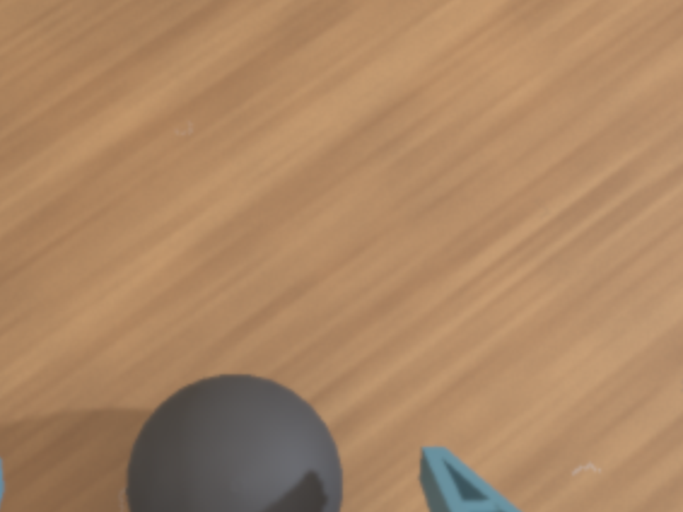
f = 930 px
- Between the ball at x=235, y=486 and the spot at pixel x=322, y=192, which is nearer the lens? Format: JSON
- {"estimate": "ball at x=235, y=486"}
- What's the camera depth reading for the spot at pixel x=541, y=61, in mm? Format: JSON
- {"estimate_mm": 217}
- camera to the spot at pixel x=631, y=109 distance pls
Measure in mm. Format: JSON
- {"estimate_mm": 217}
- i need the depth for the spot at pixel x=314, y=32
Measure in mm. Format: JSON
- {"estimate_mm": 212}
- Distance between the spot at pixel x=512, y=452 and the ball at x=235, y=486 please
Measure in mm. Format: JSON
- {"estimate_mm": 71}
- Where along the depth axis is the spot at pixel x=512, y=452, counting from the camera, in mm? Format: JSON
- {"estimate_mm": 198}
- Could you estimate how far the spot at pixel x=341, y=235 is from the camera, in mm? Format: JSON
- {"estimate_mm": 203}
